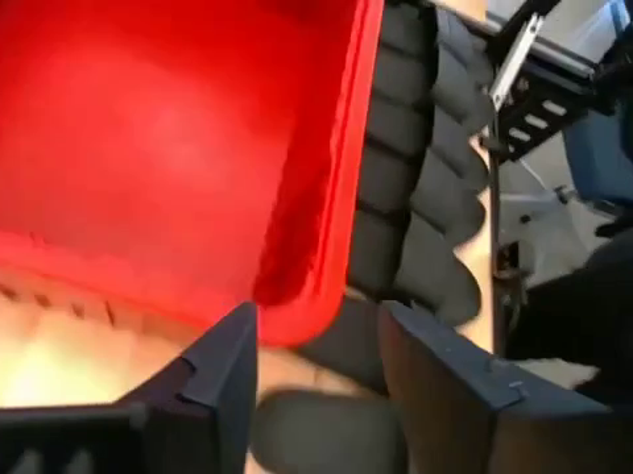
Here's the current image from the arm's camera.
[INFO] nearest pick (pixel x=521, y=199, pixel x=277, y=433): pixel x=277, y=433
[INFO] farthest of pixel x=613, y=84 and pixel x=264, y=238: pixel x=613, y=84
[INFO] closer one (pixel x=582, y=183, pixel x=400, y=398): pixel x=400, y=398
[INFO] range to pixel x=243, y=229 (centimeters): 46.8
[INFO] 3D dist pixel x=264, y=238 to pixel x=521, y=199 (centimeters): 152.5
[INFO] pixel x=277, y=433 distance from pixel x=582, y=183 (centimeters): 129.3
